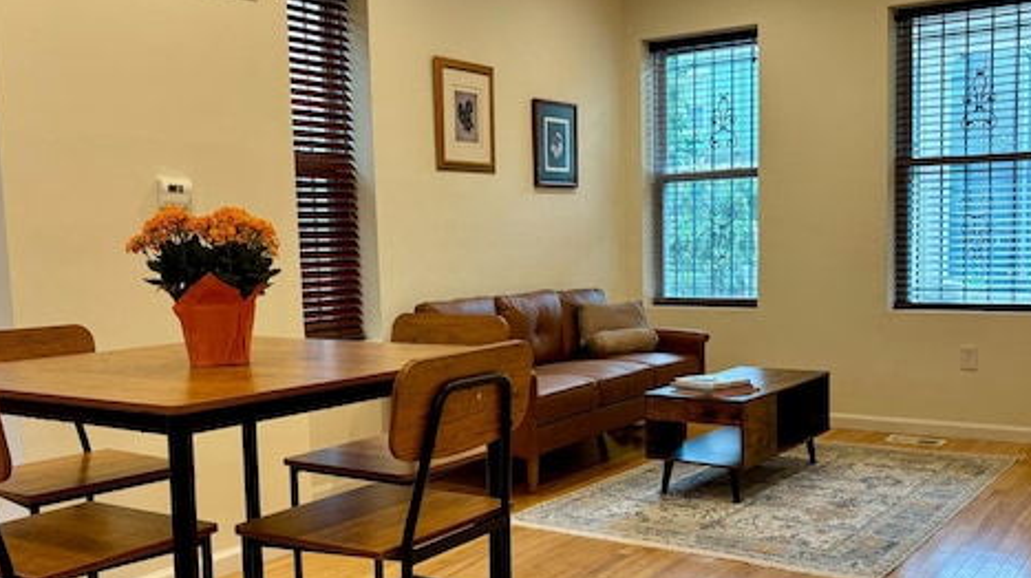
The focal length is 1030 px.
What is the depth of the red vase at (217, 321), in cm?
212.1
